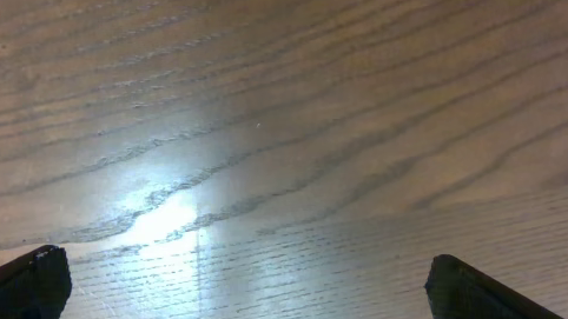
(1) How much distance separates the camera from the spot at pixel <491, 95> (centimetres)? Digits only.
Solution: 18.4
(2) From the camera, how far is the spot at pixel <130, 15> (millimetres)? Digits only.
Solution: 155
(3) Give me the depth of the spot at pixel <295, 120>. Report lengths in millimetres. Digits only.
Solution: 181
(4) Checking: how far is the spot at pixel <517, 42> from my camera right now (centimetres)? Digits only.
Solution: 17.6
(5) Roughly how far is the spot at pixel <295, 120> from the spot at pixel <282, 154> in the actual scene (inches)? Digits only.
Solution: 0.7
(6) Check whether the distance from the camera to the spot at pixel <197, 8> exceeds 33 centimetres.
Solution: no
